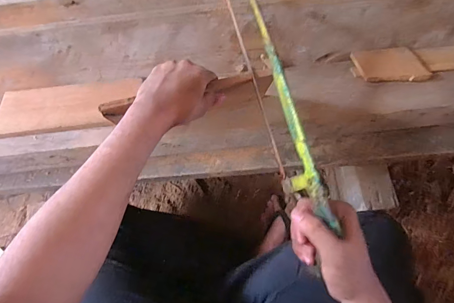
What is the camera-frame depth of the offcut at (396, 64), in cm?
58.7
